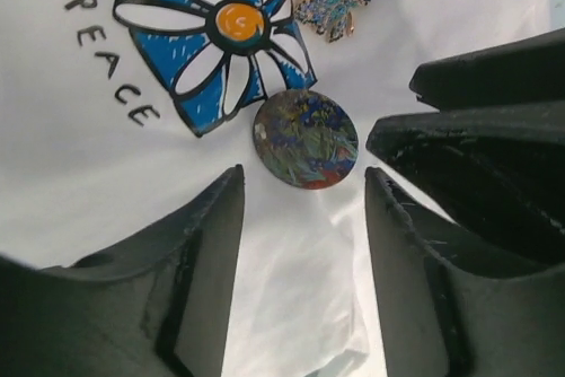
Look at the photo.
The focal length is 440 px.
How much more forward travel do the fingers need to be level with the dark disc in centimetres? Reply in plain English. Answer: Along where the gripper points, the separation between its tips and the dark disc is 2.5 cm.
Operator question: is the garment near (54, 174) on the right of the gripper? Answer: No.
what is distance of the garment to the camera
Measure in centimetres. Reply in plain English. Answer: The distance between the lens and the garment is 14.4 cm.
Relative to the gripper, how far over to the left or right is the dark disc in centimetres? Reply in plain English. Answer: To line the gripper up with the dark disc, it needs to move 0.1 cm to the right.
